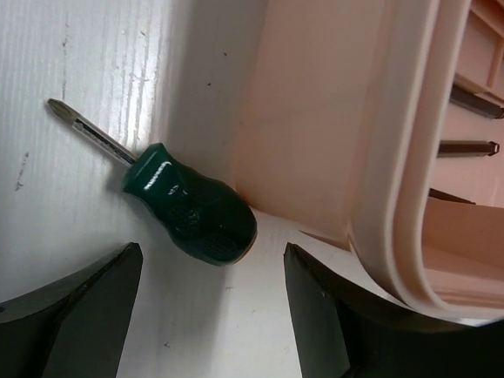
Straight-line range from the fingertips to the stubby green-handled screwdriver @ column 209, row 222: 19 mm.
